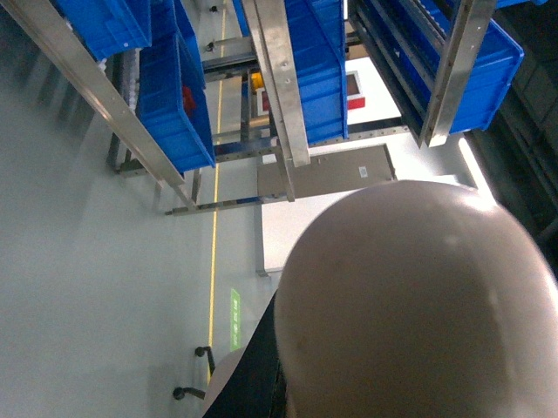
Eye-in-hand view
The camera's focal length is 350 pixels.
the surface at (387,53) observed depth: 1.606 meters
estimated depth of the surface at (339,57): 1.086 meters
depth of the surface at (441,287): 0.067 meters
